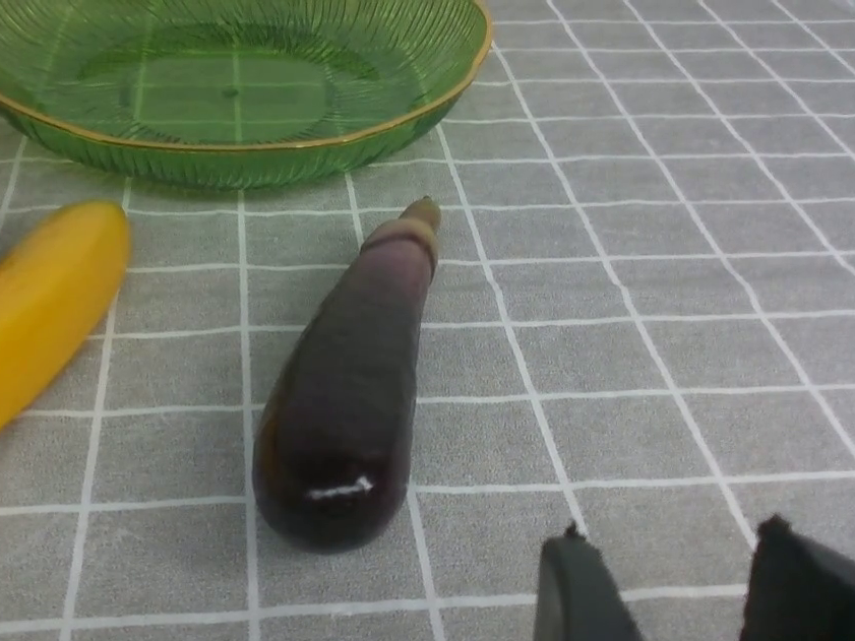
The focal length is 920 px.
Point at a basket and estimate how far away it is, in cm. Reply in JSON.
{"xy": [230, 94], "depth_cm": 45.3}
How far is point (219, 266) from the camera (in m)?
0.359
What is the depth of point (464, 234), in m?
0.380
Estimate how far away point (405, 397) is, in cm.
25.5
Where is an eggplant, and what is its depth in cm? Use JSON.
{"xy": [333, 438], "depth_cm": 23.5}
